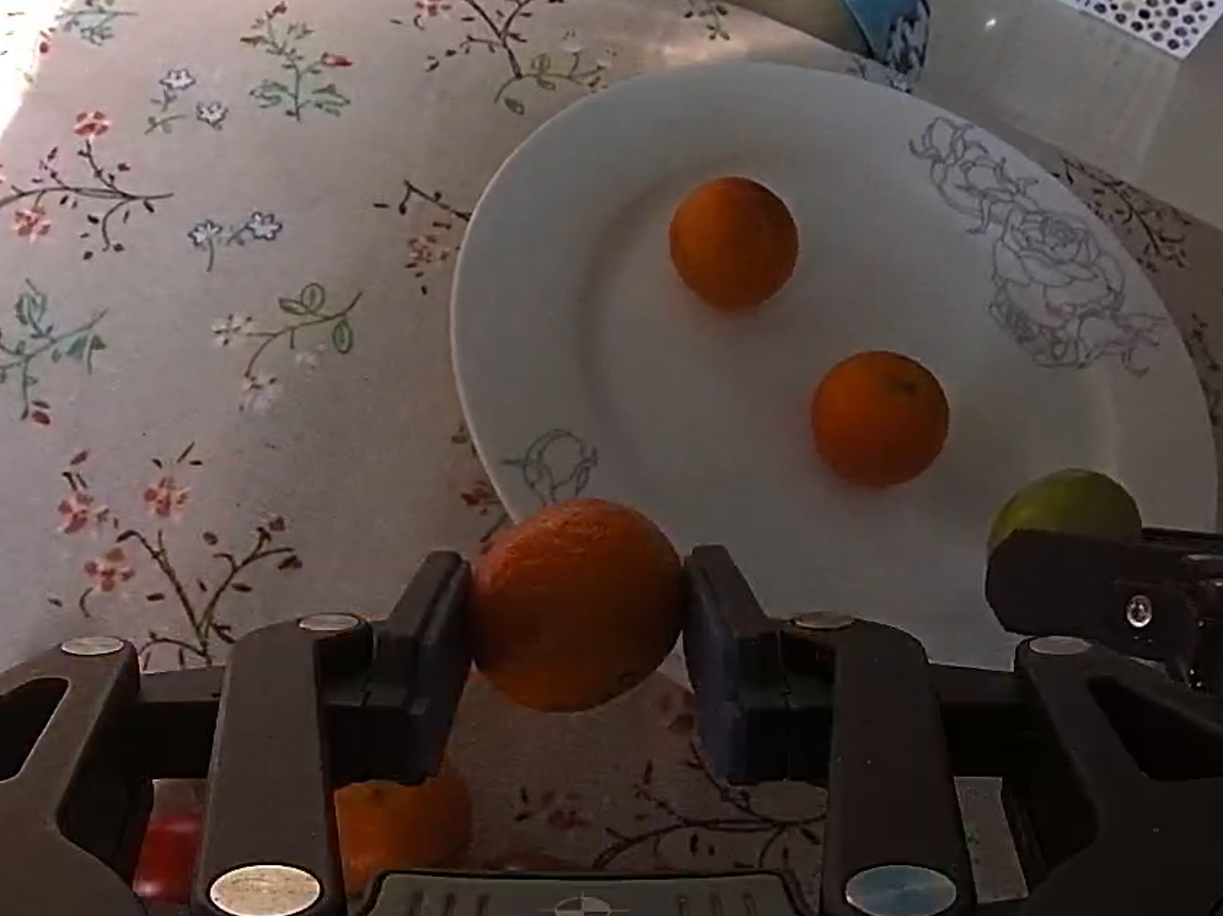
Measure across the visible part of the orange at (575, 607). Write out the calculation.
Actual size ≈ 2.9 cm
Edges: (575, 500), (575, 710)
Size in pixels = 710 − 500 = 210 px
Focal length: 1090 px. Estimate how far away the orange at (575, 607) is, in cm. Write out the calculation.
Distance from the camera = focal length × actual size / size in pixels = 1090 × 2.9 / 210 = 15.1 cm
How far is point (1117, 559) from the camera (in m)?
0.160
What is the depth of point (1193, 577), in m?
0.141
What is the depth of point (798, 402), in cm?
25.7
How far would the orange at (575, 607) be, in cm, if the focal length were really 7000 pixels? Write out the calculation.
Distance from the camera = focal length × actual size / size in pixels = 7000 × 2.9 / 210 = 96.7 cm
